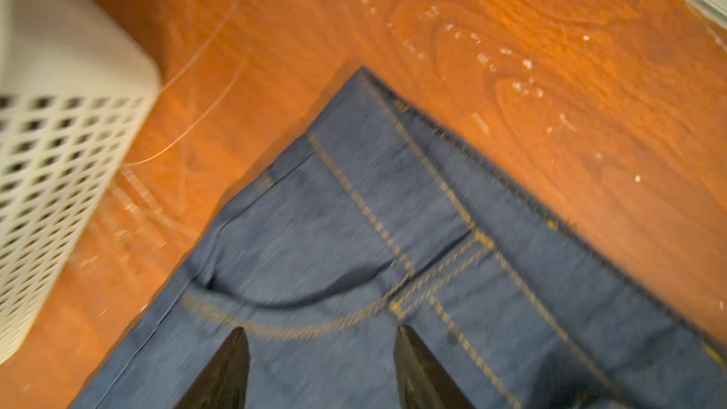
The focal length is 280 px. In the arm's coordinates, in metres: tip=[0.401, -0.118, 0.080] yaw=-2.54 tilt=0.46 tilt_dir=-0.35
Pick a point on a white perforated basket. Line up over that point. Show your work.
White perforated basket: at (24, 155)
Spot straight below the gripper: (353, 265)
Error right in the image ~ -0.131 m
Error up in the image ~ 0.058 m
Image right, in the arm's axes = (cos(yaw), sin(yaw)) = (cos(-2.54), sin(-2.54)) = (-0.824, -0.566)
Image up, in the arm's axes = (-sin(yaw), cos(yaw)) = (0.566, -0.824)
Move = error right * image right + error up * image up = -0.131 * (-0.824, -0.566) + 0.058 * (0.566, -0.824) = (0.141, 0.026) m
Target = tip + move = (0.401, -0.118) + (0.141, 0.026) = (0.542, -0.092) m
Distance to move = sqrt(0.141**2 + 0.026**2) = 0.143 m
Lined up to begin with (within 0.02 m)? 0.143 >= 0.02, so no
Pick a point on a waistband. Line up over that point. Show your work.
Waistband: at (392, 146)
Spot straight below the gripper: (353, 265)
Error right in the image ~ 0.020 m
Error up in the image ~ 0.063 m
Image right, in the arm's axes = (cos(yaw), sin(yaw)) = (cos(-2.54), sin(-2.54)) = (-0.824, -0.566)
Image up, in the arm's axes = (-sin(yaw), cos(yaw)) = (0.566, -0.824)
Move = error right * image right + error up * image up = 0.020 * (-0.824, -0.566) + 0.063 * (0.566, -0.824) = (0.019, -0.063) m
Target = tip + move = (0.401, -0.118) + (0.019, -0.063) = (0.420, -0.181) m
Distance to move = sqrt(0.019**2 + (-0.063)**2) = 0.066 m
Lined up to begin with (within 0.02 m)? 0.066 >= 0.02, so no
